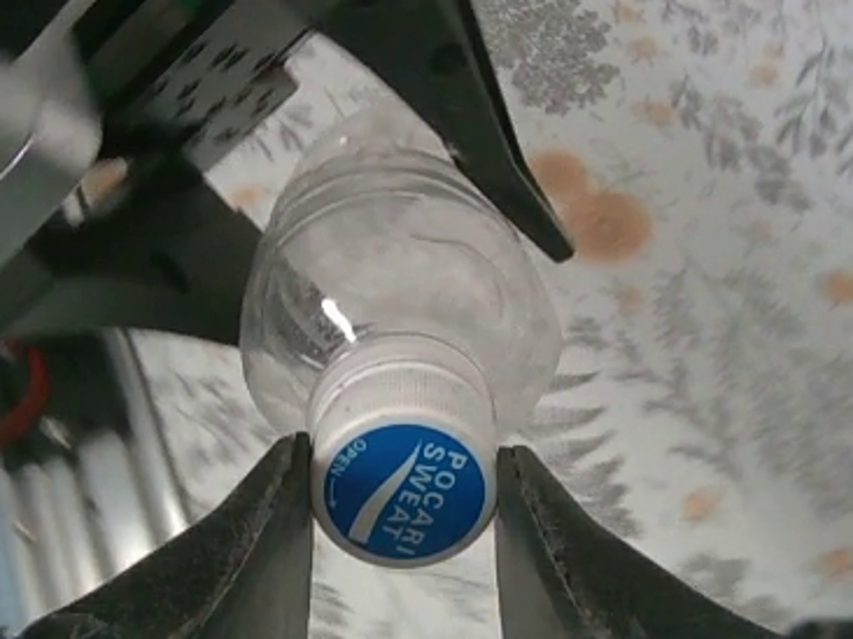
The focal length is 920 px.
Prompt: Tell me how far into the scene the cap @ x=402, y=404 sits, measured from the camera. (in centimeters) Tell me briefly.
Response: Roughly 14.2 cm from the viewpoint.

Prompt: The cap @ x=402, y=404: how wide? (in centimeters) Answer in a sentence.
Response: It's about 2.8 cm across.

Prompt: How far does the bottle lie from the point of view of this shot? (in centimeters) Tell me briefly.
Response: 16.4 cm from the camera.

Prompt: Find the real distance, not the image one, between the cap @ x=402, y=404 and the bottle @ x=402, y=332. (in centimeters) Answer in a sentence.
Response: That's roughly 2.4 cm.

